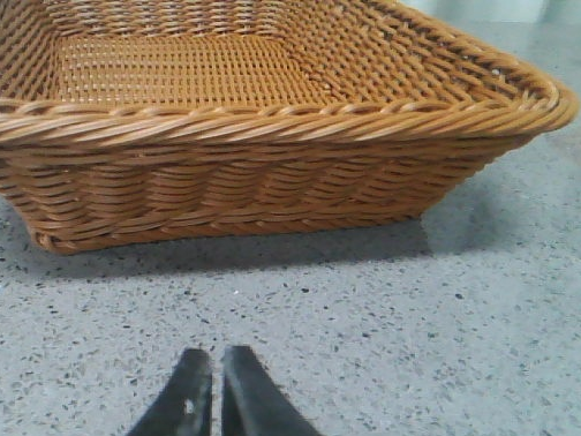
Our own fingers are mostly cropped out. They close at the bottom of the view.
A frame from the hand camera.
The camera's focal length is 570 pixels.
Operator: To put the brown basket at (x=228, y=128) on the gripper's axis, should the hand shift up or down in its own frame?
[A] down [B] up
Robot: B
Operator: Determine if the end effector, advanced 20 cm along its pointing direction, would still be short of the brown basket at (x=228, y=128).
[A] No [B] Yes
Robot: A
